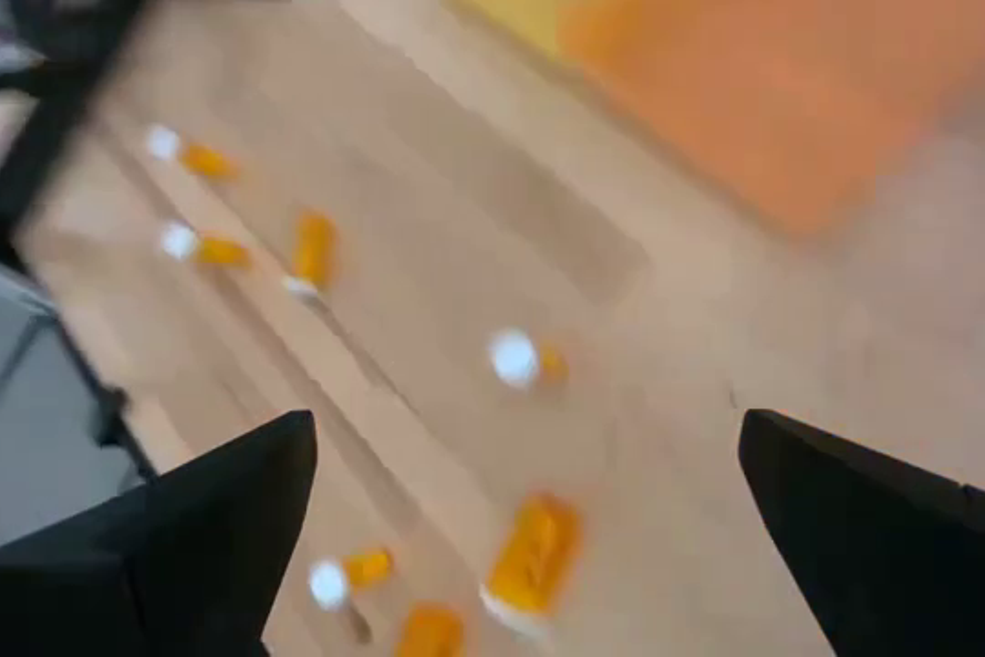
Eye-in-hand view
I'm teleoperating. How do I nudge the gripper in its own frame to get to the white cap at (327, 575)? Left by 10.1 centimeters, then down by 22.1 centimeters, then forward by 19.9 centimeters.
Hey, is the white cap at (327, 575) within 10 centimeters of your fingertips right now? Nope.
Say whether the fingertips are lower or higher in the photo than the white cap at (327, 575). Higher.
